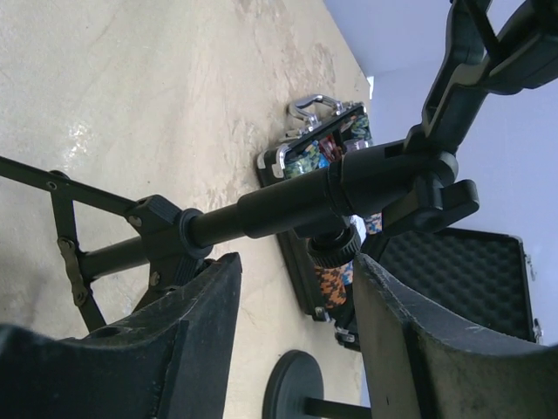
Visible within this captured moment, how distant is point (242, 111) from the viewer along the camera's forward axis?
0.387 meters

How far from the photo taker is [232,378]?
33.5 cm

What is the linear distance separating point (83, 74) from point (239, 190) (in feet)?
0.541

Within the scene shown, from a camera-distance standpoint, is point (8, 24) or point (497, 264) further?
point (497, 264)

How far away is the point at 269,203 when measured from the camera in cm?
14.4

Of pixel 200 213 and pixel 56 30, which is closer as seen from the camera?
pixel 200 213

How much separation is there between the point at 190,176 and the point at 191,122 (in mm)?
47

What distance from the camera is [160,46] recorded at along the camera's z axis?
30.3 cm

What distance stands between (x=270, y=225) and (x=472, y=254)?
1.682 feet

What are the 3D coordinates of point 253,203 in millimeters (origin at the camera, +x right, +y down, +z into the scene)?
(-10, -2, 149)

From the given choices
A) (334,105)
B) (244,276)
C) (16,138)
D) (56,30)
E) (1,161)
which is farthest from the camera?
(334,105)

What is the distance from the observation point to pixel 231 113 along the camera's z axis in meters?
0.370

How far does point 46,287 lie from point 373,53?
0.731 metres

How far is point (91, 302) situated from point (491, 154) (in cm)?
66.1

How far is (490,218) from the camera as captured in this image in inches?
23.92

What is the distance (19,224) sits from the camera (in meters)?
0.206

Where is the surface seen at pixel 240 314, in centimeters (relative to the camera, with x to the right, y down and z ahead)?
(-3.6, 9.8, 35.3)

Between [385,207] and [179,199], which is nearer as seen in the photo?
[385,207]

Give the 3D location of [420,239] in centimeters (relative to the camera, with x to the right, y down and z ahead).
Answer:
(23.6, 5.0, 61.7)

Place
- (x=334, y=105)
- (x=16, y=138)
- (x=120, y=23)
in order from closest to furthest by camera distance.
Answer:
(x=16, y=138), (x=120, y=23), (x=334, y=105)

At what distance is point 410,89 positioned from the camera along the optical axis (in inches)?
30.31

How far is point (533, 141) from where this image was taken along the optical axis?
61.3 cm

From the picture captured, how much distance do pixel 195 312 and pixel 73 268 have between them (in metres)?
0.134
